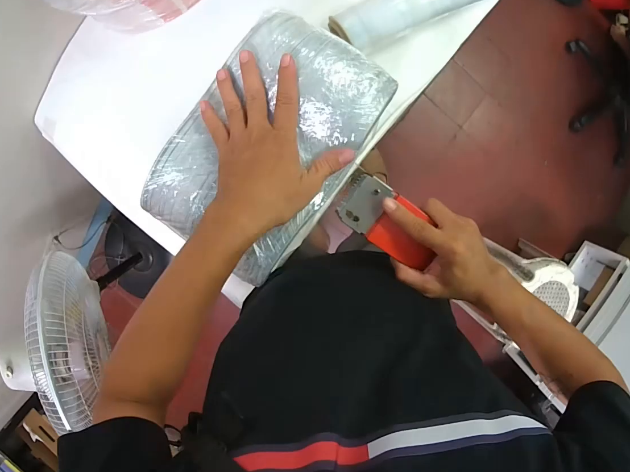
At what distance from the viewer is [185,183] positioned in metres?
0.353

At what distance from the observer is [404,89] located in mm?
506

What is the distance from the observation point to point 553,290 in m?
0.918

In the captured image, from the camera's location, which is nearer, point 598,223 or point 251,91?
point 251,91

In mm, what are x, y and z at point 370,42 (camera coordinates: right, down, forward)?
(74, -282, 446)

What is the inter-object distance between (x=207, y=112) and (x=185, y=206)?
4.13 inches

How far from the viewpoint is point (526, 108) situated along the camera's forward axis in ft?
3.835

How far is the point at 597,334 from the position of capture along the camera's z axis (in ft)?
3.045

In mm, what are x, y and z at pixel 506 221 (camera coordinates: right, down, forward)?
(795, -57, 1297)

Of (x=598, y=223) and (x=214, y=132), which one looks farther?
(x=598, y=223)

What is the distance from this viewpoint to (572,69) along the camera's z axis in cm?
109.2

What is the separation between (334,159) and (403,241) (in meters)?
0.114

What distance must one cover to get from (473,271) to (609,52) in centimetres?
168.7

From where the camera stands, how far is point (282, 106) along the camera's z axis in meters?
0.321

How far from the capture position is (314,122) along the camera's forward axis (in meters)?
0.339

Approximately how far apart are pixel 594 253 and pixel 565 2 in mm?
1209

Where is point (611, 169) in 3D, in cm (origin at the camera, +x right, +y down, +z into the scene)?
(140.5, -31.7, 119.6)

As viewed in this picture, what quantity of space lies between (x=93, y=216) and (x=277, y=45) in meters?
1.070

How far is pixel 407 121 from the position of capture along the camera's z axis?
1228 millimetres

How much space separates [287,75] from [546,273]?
3.205 feet
